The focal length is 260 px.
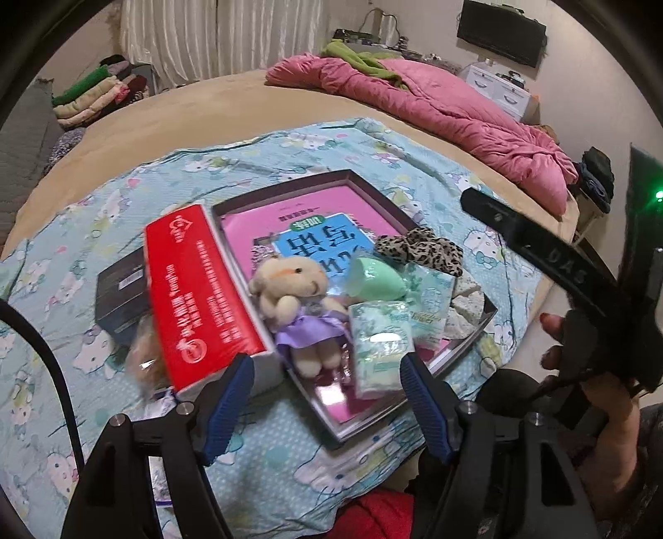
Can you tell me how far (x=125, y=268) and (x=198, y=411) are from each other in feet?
0.72

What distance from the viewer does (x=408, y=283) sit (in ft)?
0.77

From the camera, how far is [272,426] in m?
0.20

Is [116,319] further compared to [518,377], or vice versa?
[518,377]

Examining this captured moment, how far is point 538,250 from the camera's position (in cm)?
8.6

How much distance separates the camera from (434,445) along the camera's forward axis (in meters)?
0.07

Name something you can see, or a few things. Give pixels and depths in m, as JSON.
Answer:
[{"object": "tissue pack", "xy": [379, 347], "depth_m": 0.190}, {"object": "box", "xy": [475, 327], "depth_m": 0.249}]

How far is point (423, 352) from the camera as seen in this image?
0.24m

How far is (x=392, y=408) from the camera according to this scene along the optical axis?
18.3 centimetres

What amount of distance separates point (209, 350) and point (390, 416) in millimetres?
165

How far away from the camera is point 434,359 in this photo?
238 mm

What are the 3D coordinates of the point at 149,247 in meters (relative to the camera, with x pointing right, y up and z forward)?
(-0.165, 0.039, 0.189)

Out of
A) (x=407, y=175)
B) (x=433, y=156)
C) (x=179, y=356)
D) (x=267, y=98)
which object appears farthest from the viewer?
(x=267, y=98)

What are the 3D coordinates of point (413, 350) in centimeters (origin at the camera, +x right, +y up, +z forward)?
(6.7, -4.8, 19.1)

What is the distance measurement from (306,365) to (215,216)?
224 millimetres

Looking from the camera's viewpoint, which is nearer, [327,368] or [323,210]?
[327,368]

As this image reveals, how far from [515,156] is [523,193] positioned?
0.384ft

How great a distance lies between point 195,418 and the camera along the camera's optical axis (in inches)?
2.84
